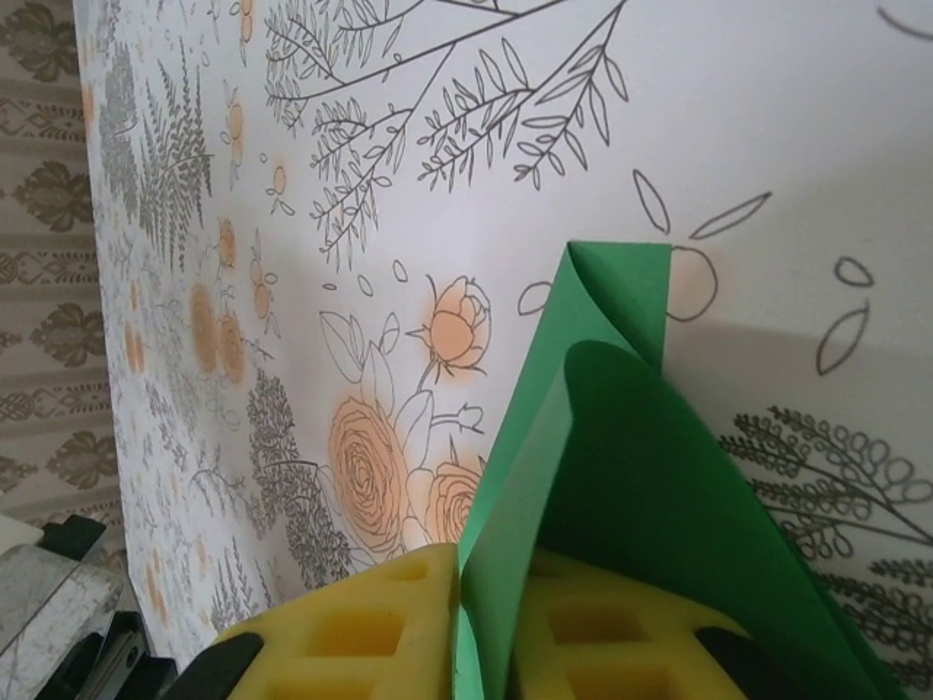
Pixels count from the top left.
With respect to the gripper, is the sheet @ (656,483) located on the left or on the right?
Answer: right
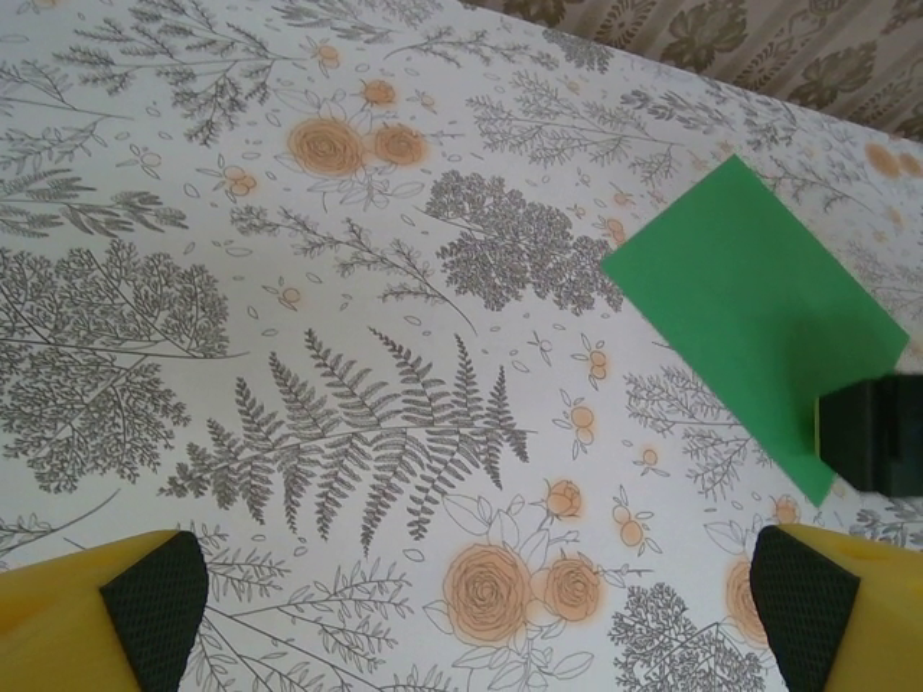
With respect to the gripper, is the paper @ (752,309) located on the left or on the right?
Answer: right
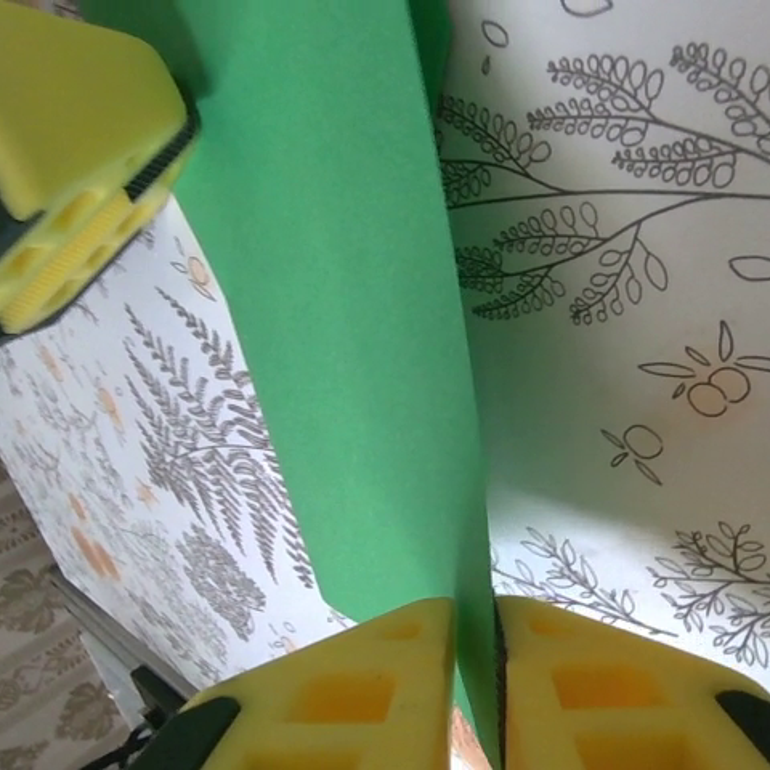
With respect to the gripper, is the sheet @ (350,289) located on the left or on the right?
Answer: left
